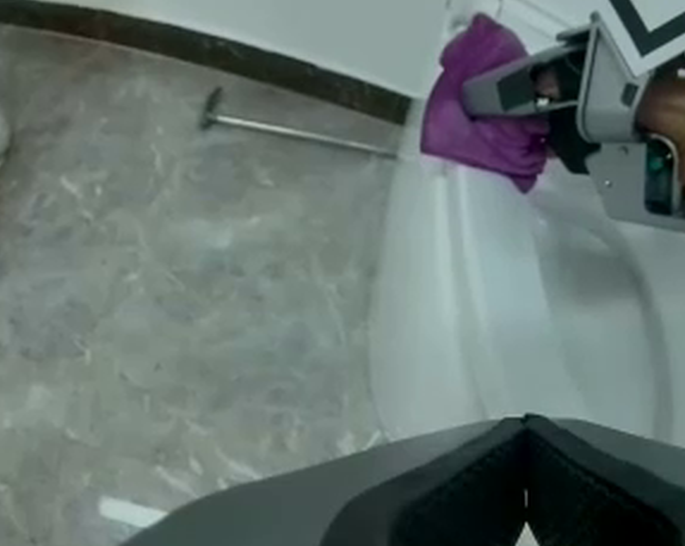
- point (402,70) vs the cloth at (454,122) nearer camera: cloth at (454,122)
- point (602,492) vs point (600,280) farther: point (600,280)
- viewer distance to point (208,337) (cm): 63
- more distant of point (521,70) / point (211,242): point (211,242)
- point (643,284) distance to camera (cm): 35
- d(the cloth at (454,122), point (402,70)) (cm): 66
